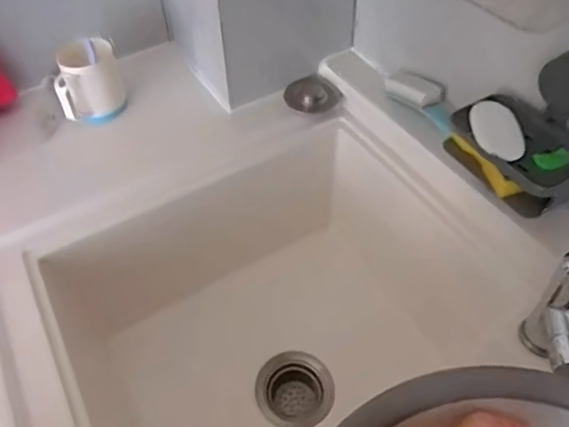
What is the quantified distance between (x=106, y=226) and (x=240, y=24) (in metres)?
0.387

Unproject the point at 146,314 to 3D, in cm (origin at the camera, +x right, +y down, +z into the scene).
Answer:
(-20.9, 15.1, 82.1)

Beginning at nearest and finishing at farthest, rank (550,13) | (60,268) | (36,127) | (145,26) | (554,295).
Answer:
(550,13) → (554,295) → (60,268) → (36,127) → (145,26)

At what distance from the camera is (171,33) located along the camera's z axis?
0.885m

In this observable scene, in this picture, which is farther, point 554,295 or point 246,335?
point 246,335

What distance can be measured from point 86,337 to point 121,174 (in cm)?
24.8

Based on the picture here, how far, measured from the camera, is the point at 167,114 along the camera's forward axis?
82.7cm

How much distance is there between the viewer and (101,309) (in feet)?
2.505

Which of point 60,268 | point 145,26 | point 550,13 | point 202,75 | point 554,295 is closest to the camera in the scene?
point 550,13

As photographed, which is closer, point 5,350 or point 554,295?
point 554,295

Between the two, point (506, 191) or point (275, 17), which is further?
point (275, 17)

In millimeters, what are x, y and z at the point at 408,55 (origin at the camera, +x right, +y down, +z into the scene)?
(197, -254, 857)

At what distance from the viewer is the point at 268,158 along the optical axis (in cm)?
79.1

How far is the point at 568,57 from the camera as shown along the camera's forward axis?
517 mm

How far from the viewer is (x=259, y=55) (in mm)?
936

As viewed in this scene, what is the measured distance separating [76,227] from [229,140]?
0.813ft

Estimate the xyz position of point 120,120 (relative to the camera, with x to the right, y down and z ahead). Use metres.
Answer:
(-0.255, -0.145, 0.822)

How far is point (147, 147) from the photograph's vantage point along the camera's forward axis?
81.6 cm

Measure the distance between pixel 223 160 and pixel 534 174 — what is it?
410 millimetres

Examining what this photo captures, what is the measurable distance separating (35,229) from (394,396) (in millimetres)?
502

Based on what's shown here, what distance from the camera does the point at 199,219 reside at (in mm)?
764

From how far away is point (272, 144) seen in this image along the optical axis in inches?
31.47

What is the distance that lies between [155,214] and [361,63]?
414mm
